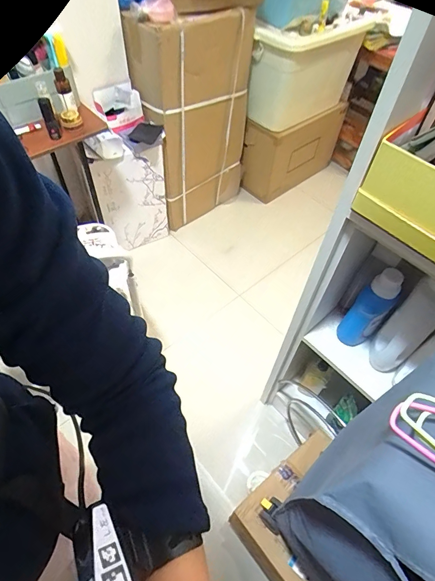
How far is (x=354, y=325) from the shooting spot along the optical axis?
31.50 inches

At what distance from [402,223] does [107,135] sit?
102.6cm

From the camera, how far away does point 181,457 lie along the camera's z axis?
0.31m

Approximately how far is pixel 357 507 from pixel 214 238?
1609 mm

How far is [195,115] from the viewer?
5.014 ft

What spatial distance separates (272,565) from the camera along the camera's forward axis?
733 millimetres

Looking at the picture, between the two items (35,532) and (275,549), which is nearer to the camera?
(35,532)

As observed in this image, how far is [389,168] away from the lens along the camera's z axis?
0.47m

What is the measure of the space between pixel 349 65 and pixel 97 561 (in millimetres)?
1859

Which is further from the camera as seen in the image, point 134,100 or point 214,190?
point 214,190

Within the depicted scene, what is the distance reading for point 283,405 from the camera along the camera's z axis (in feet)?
3.92

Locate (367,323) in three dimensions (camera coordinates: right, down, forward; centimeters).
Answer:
(32.3, 7.1, 76.8)

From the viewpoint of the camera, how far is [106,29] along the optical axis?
111.3 cm

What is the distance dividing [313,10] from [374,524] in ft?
5.28

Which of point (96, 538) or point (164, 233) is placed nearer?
point (96, 538)

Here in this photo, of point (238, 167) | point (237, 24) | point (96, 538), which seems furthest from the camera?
point (238, 167)

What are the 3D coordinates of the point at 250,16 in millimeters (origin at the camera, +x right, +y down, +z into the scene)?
(115, -956, 1247)

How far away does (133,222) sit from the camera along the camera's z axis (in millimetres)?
1497

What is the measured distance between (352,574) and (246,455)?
1.73m

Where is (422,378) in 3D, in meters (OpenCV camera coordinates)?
(0.238, 0.102, 0.414)

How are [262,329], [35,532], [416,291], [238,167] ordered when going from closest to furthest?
[35,532] → [416,291] → [262,329] → [238,167]

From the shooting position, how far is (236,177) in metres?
1.75

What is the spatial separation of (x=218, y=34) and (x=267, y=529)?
1.45 metres
